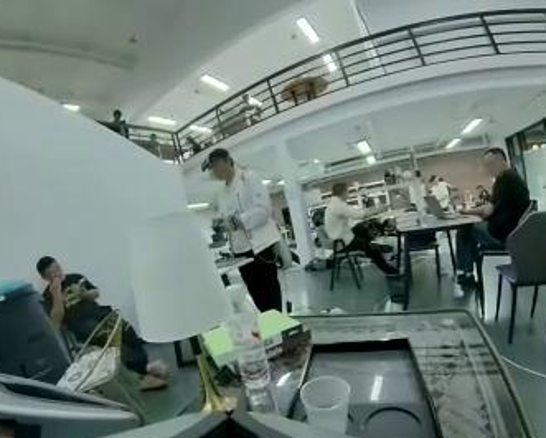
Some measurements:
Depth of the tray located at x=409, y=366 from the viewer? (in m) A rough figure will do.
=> 0.4 metres.
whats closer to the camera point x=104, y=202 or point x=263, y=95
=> Point x=104, y=202.
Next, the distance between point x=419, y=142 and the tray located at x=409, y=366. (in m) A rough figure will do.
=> 5.0 metres.
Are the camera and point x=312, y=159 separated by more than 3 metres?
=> Yes.
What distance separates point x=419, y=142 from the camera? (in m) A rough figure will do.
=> 4.4 metres.
